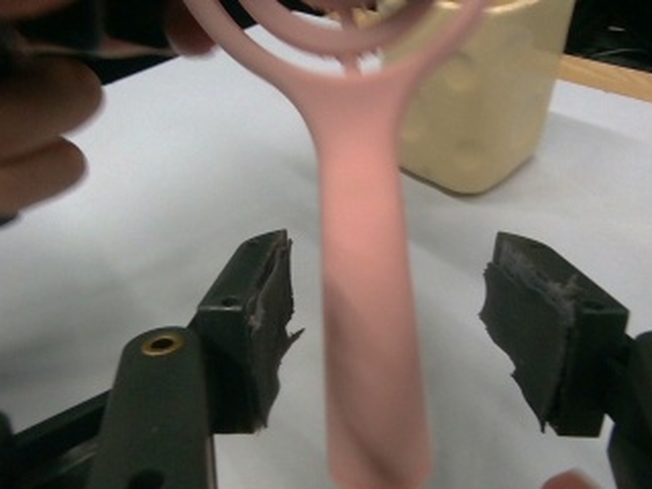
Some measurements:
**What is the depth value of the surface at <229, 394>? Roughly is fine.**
3 inches.

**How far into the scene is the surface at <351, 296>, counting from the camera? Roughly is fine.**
5 inches.

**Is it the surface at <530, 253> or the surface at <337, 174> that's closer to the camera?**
The surface at <530, 253>.

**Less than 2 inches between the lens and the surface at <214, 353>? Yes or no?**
No.

